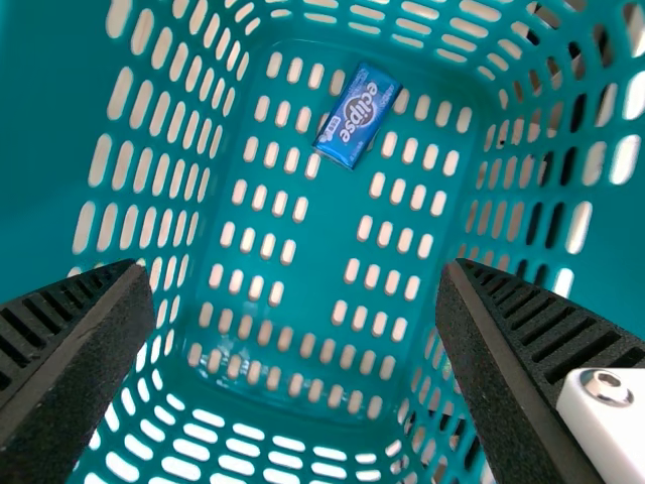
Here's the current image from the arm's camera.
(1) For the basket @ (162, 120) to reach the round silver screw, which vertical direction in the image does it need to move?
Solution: Down
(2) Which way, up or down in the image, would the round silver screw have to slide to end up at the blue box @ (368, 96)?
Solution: Up
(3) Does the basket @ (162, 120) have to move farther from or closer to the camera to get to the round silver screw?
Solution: Closer
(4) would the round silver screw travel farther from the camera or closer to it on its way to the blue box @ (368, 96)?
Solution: Farther
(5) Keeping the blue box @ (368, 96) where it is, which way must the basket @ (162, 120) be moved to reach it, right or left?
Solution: Right
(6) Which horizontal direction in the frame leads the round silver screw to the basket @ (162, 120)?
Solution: Left
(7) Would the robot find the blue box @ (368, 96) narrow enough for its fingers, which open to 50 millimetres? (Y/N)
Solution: Y
